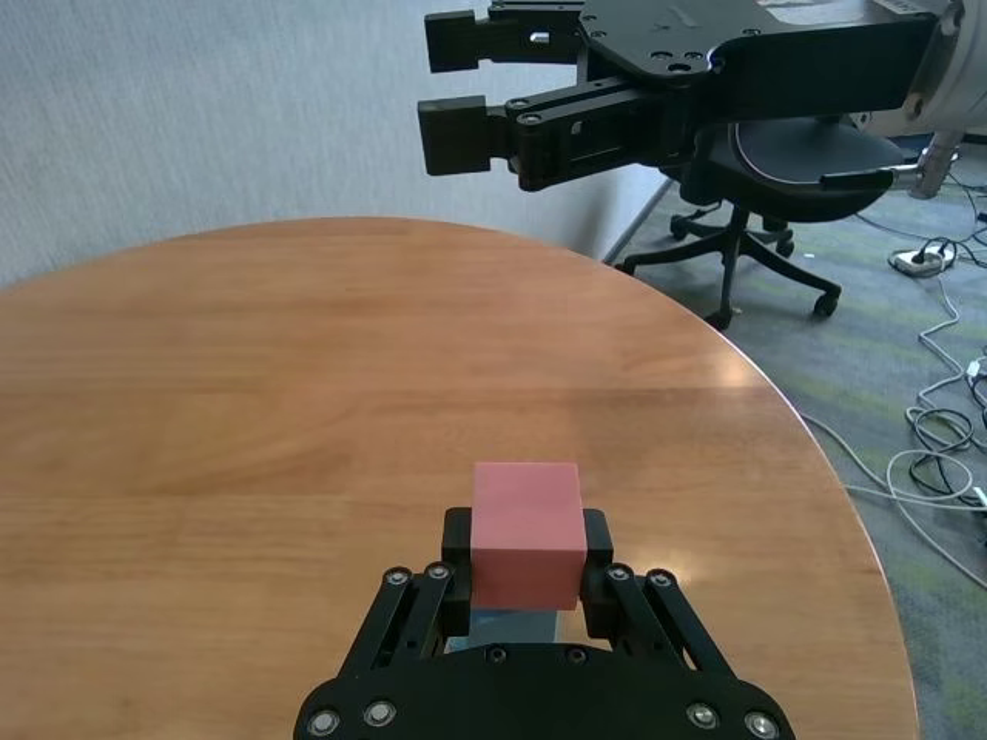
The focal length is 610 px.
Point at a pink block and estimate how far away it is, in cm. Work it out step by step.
Location: (529, 531)
Edge pixels: (528, 463), (528, 608)
Size in pixels = 608 - 463 = 145 px
Real size ≈ 3.8 cm
Distance from the camera = focal length · real size / size in pixels = 610 · 3.8 / 145 = 16.0 cm
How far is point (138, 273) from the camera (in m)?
0.459
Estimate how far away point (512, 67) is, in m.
1.041
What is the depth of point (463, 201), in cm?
103.1
